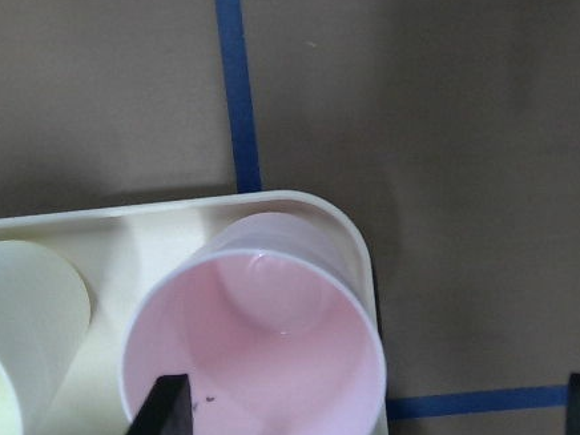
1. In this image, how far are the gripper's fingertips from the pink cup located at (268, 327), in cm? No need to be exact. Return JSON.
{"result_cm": 11}
